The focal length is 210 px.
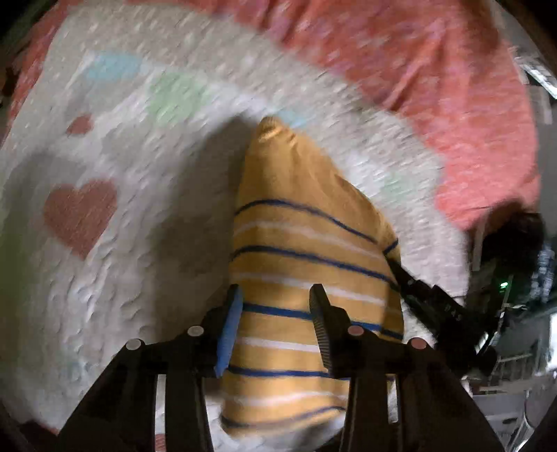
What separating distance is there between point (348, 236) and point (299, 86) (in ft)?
0.744

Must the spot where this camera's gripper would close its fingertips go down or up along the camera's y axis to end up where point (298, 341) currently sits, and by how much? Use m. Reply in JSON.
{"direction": "down", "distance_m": 0.040}

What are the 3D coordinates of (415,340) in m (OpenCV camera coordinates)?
(0.055, 0.042, 0.064)

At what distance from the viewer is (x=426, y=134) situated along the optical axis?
0.300 meters

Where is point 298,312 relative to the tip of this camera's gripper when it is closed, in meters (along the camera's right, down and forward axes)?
(0.015, 0.021, 0.012)

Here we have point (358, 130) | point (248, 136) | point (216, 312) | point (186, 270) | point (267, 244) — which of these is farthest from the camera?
point (358, 130)

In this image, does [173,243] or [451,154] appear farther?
[451,154]

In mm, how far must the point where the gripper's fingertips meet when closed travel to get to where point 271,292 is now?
14

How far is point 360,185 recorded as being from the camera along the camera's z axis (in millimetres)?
349

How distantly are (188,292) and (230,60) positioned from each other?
0.286 m

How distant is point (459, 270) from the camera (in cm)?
52.6

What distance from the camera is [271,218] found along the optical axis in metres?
0.167

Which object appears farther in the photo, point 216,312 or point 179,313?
point 179,313

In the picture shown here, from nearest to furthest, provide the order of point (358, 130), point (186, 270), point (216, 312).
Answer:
point (216, 312) < point (186, 270) < point (358, 130)

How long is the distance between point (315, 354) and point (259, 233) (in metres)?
0.100

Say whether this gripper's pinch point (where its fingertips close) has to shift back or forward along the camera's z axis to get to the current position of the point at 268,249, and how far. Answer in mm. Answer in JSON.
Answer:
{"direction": "forward", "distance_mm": 25}

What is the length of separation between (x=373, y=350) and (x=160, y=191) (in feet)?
0.741

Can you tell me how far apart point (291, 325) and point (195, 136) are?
0.236 m

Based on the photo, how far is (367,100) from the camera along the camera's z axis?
26.9cm

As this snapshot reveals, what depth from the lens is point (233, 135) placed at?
0.253m

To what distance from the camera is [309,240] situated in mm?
168

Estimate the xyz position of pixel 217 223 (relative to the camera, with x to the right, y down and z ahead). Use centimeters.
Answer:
(-6.1, -1.1, 21.2)

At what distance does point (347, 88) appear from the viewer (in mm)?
258

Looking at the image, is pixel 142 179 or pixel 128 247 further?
pixel 142 179

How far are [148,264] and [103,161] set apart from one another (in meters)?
0.137

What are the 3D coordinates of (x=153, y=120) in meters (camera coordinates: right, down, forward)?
(-0.158, -0.145, 0.212)

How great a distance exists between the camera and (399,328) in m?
0.178
